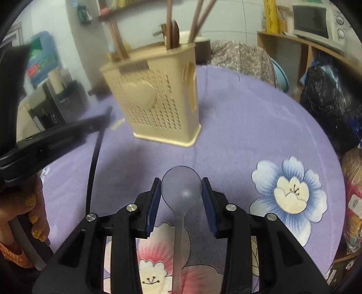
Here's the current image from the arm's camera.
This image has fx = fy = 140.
Estimate the distance that separates the translucent plastic spoon near column 180, row 187 and the chopstick near column 94, row 163. Answer in mm. A rough figure will do.
222

For this image, determine the depth of the holder near column 153, row 101. Answer in mm. A rough figure will do.
186

Depth of point column 216, row 229 from the viewer? Answer in mm. A rough figure will do.
66

For this image, is the chopstick near column 94, row 163 less than 600 mm away from the camera?
Yes.

Now find how far point column 122, row 55 is from the holder near column 153, row 101. Answer in mm. A rough figure will do.
121

Looking at this photo, is the translucent plastic spoon near column 180, row 187 farther from the camera than point column 122, row 55?
No.

